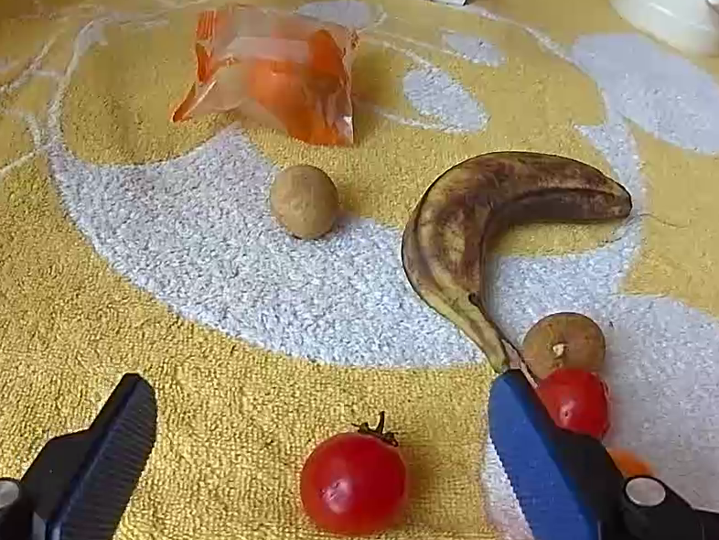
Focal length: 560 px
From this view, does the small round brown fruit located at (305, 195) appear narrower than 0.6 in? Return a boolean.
False
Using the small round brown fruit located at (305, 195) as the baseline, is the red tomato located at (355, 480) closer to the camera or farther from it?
Closer
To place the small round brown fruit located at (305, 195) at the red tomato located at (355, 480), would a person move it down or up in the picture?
Down
